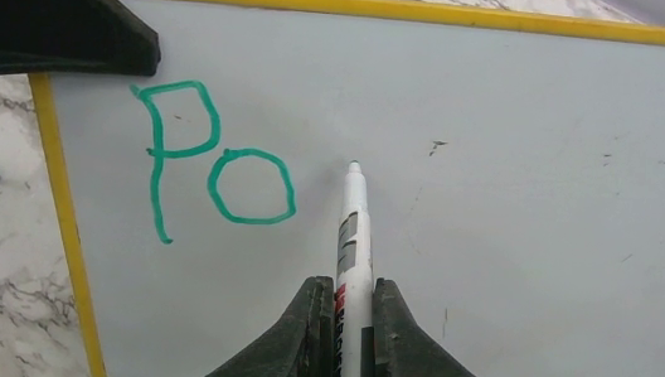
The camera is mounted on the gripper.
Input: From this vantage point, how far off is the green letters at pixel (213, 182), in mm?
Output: I'd say 207mm.
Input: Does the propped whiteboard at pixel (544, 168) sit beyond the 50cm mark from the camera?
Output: no
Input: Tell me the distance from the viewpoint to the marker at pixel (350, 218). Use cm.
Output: Close to 16.5cm.
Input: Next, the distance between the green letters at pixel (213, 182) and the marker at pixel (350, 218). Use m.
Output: ~0.066m
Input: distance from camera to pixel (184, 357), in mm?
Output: It's roughly 245mm from the lens.
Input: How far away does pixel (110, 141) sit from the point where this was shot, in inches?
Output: The depth is 7.8in.
